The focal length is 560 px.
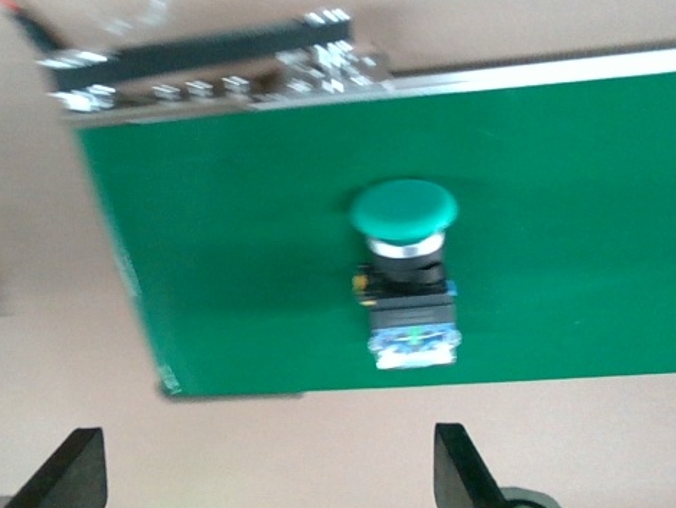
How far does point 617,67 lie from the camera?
0.204 m

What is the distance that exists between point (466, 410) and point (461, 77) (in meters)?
0.255

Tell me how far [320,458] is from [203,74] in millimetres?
302

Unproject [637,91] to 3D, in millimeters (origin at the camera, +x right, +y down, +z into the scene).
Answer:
(110, -60, 207)

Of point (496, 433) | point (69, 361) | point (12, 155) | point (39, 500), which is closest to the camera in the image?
point (39, 500)

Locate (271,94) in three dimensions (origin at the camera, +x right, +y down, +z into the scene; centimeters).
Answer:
(-2.6, -6.3, 21.6)

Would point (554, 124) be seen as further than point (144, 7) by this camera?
No

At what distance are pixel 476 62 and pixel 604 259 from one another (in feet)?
0.355

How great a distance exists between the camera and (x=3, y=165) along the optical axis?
0.992 feet

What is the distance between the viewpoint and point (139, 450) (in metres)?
0.423

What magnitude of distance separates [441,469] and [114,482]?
1.256ft

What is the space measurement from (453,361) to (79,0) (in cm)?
24.9

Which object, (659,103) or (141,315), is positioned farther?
(141,315)

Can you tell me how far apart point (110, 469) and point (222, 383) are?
0.708 ft

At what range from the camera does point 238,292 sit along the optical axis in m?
0.257

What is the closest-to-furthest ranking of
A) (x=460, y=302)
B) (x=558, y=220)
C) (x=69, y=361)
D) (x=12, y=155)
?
(x=558, y=220), (x=460, y=302), (x=12, y=155), (x=69, y=361)

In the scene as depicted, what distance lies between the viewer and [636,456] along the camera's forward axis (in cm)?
41.1

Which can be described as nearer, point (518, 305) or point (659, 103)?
point (659, 103)

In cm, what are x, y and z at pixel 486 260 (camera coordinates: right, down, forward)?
(6.4, 0.3, 24.4)

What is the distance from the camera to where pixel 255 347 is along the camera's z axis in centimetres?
27.3

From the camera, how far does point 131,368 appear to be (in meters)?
0.379

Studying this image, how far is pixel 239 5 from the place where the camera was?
0.841 feet

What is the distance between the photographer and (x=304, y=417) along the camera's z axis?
0.399 metres
